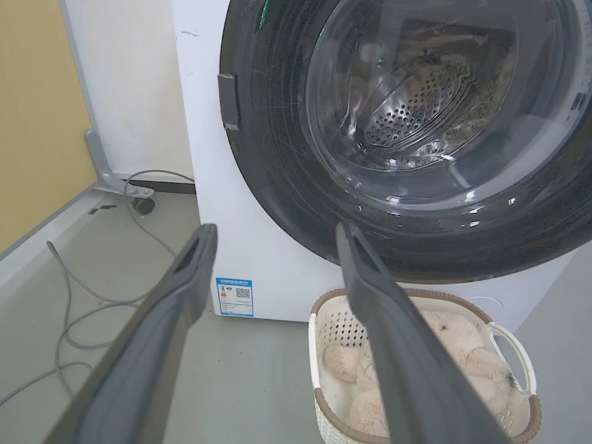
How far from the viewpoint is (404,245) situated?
452mm

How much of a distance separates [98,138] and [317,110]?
0.865m

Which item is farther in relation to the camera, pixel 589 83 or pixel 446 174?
pixel 446 174

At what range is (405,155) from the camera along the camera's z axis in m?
0.468

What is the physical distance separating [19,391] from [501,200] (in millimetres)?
862

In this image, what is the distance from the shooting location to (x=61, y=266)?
2.523 feet

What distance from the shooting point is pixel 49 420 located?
47.6 cm

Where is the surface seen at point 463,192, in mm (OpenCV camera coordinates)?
(245, -44, 446)

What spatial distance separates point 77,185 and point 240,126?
0.816m

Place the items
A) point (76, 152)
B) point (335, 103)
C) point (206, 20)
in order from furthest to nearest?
point (76, 152) > point (335, 103) > point (206, 20)

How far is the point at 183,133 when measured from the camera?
0.945 meters

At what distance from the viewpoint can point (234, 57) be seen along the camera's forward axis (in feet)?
1.036

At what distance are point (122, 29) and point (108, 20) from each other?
4.3 cm

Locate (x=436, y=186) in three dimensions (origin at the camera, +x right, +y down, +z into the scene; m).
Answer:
(0.210, -0.053, 0.457)

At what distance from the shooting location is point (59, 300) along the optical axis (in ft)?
2.230

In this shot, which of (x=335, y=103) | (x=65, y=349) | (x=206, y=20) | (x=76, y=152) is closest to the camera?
(x=206, y=20)

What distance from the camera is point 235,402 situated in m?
0.522

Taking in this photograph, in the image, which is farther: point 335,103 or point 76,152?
point 76,152

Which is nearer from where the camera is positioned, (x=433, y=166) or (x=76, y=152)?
(x=433, y=166)

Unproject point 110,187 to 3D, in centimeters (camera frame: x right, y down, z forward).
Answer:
(-63.5, -11.8, 99.1)

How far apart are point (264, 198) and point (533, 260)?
1.264 ft

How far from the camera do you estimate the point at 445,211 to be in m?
0.444

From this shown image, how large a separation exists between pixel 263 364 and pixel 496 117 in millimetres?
564
